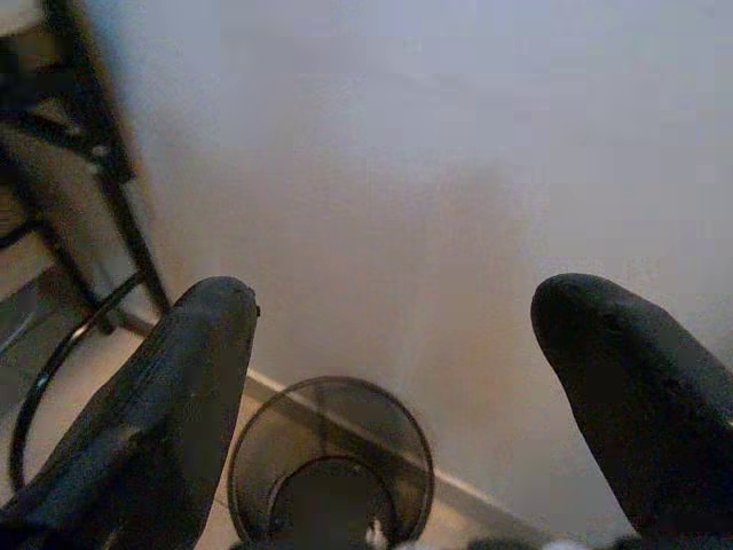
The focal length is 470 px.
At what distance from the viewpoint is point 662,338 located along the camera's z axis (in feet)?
0.229

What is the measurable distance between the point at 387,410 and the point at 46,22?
0.593m

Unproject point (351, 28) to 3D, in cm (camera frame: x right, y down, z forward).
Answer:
(-1.0, -17.0, 32.3)

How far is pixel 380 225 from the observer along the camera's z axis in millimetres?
440

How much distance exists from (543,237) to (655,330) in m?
0.303

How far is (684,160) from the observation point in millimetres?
273

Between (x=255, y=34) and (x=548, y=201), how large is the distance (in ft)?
0.857

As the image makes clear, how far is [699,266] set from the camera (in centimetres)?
31.1

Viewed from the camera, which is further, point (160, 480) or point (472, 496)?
point (472, 496)

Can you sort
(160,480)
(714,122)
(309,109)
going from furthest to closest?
(309,109)
(714,122)
(160,480)

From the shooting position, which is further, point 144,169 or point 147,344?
point 144,169

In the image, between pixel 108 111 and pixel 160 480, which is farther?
pixel 108 111

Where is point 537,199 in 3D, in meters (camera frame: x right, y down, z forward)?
(0.127, -0.052, 0.340)

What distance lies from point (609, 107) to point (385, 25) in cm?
15.3

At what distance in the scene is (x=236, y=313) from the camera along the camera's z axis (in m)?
0.088

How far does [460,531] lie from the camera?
744 millimetres

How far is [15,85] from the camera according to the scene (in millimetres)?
409

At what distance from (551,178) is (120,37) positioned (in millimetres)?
417

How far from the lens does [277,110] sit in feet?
1.340

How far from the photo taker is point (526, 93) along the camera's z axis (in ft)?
0.962

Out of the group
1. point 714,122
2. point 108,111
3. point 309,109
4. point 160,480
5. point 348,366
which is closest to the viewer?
point 160,480

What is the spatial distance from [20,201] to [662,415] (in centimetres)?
93.7

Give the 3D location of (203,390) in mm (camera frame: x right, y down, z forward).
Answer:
(-25, 18, 70)
